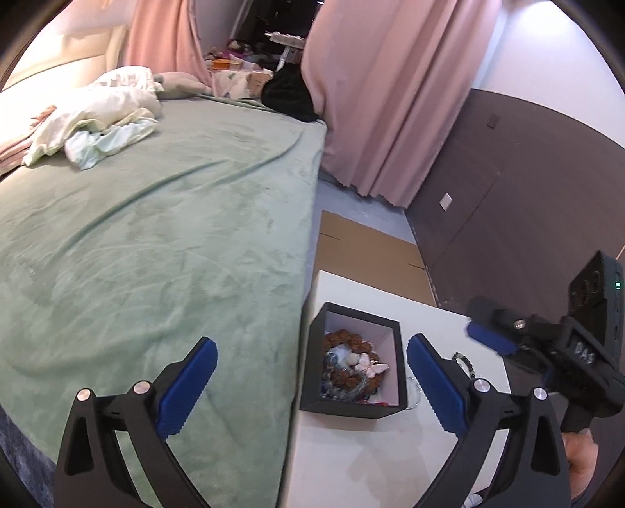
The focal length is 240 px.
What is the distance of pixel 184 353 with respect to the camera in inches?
9.15

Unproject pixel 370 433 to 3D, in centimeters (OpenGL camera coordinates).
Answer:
(6.9, -20.0, -23.3)

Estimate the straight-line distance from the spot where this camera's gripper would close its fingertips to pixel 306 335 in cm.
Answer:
19.2

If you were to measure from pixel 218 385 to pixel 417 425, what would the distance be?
263 millimetres

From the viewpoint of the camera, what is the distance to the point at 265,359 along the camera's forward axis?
267mm

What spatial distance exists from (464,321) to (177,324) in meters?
0.53

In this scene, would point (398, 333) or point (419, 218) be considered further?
point (419, 218)

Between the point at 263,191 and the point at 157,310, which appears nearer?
the point at 157,310

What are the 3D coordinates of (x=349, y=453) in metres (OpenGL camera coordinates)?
(0.041, -0.210, -0.210)

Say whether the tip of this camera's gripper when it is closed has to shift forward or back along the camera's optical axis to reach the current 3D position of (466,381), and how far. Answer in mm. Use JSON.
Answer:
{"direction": "back", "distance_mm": 63}

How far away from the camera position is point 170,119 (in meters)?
0.76

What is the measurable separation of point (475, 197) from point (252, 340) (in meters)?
1.29

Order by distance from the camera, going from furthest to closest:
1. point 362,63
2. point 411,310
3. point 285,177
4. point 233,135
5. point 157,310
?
point 362,63 → point 233,135 → point 285,177 → point 411,310 → point 157,310

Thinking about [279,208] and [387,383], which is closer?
[387,383]

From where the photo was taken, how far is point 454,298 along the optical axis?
3.412ft

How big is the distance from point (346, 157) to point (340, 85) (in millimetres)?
524

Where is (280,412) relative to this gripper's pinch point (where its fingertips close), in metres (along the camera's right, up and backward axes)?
(-0.035, -0.122, -0.096)

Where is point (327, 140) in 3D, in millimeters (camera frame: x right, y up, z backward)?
(103, 879, -1489)

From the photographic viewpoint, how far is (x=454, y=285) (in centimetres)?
107.2

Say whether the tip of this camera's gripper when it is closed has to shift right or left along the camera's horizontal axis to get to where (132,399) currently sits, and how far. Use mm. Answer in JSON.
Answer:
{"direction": "left", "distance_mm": 61}

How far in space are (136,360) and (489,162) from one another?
4.944 ft

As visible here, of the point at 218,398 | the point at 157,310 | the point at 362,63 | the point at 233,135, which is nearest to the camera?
the point at 218,398

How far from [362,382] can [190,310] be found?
0.23 metres

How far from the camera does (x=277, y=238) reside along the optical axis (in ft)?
1.40

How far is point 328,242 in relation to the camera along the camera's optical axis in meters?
1.24

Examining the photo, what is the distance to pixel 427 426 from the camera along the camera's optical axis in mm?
255

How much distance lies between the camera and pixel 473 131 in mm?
1066
